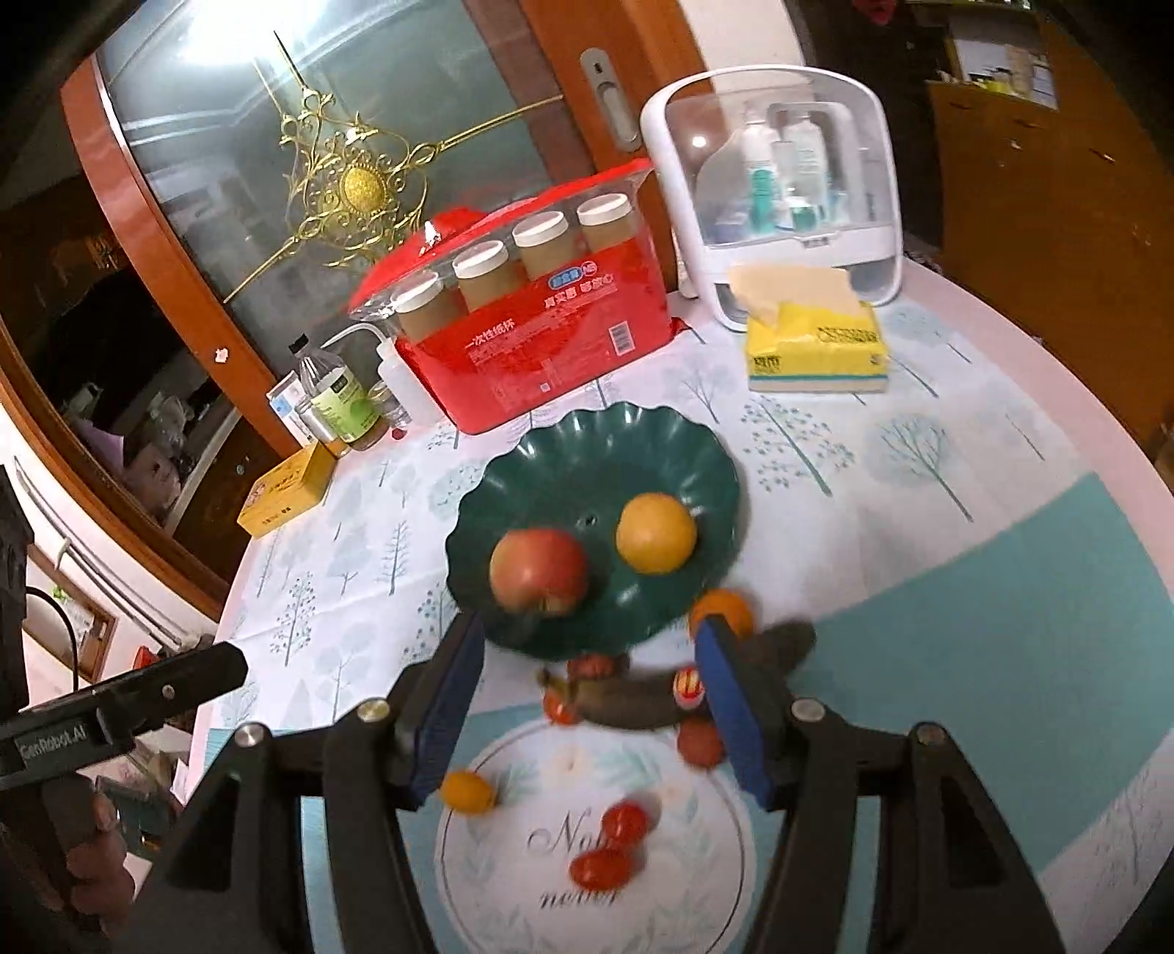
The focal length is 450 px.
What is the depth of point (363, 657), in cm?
35.6
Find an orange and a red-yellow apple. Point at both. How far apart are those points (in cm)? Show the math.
Orange: pixel (656, 532), depth ~ 28.0 cm
Red-yellow apple: pixel (539, 569), depth ~ 28.0 cm
Offset across the image ~ 7.7 cm
Depth offset = 28.0 - 28.0 = 0.0 cm
Straight-line distance = sqrt(offset across the image**2 + depth offset**2) = sqrt(7.7**2 + 0.0**2) = 7.7 cm
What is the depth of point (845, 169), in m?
0.309
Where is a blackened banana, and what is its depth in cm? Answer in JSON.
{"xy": [624, 701], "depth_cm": 22.7}
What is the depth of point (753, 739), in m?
0.072
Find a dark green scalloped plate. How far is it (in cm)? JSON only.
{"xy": [587, 455], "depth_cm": 40.8}
